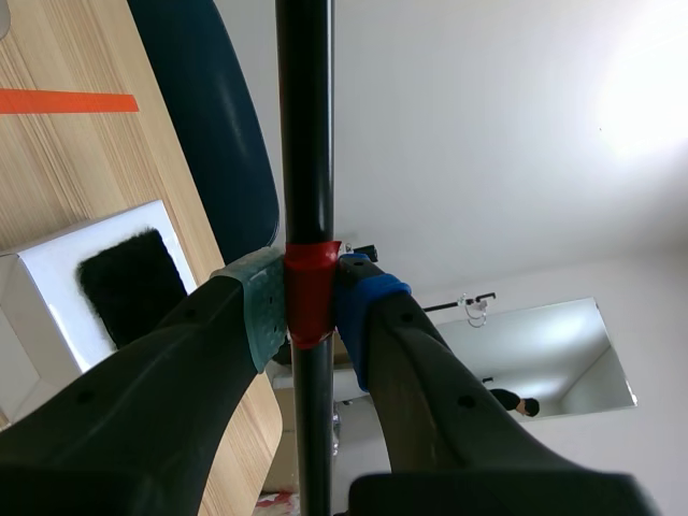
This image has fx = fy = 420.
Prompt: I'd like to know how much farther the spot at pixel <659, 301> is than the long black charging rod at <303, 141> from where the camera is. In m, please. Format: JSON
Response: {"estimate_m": 2.10}

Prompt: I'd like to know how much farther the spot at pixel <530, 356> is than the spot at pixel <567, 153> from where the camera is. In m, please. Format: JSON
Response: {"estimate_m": 0.90}

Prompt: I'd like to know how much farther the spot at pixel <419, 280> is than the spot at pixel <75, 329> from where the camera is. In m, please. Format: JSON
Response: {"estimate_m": 1.92}

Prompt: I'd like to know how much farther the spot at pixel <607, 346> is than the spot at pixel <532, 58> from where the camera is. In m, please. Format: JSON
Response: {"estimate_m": 1.09}

